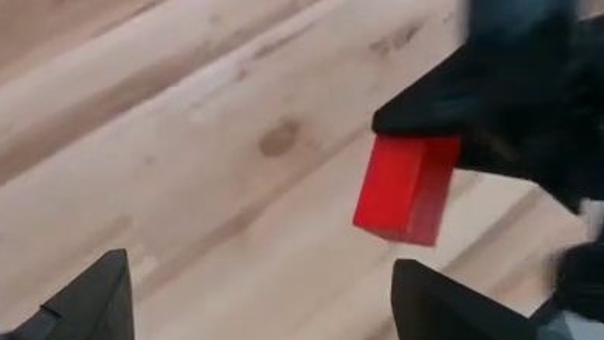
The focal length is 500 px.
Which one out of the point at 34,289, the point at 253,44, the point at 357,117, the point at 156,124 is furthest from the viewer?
the point at 357,117

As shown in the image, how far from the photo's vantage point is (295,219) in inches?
13.13

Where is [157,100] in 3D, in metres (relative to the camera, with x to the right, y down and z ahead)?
(-0.085, -0.041, 0.291)

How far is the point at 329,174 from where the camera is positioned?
346 millimetres

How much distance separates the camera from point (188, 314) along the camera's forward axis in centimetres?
29.9

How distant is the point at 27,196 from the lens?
257mm

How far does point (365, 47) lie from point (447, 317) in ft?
0.977

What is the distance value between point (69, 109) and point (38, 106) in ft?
0.052

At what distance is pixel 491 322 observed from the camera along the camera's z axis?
77 millimetres

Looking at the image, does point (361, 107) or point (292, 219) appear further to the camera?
point (361, 107)

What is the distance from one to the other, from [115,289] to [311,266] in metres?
0.265

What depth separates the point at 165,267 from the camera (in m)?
0.292

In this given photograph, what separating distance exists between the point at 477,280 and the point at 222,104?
0.817ft

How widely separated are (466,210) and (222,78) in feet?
0.717

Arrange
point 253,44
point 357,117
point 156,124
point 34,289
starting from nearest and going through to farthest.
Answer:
point 34,289 → point 156,124 → point 253,44 → point 357,117

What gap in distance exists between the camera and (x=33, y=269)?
25.8 cm

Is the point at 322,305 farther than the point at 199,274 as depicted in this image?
Yes

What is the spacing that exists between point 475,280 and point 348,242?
12.5 cm

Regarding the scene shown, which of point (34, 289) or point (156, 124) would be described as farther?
point (156, 124)

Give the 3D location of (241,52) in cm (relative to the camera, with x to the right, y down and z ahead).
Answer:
(-3.9, -7.3, 31.6)

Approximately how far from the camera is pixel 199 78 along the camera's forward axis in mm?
303

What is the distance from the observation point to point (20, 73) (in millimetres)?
257

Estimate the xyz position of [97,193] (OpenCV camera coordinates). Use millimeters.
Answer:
(-116, 13, 274)
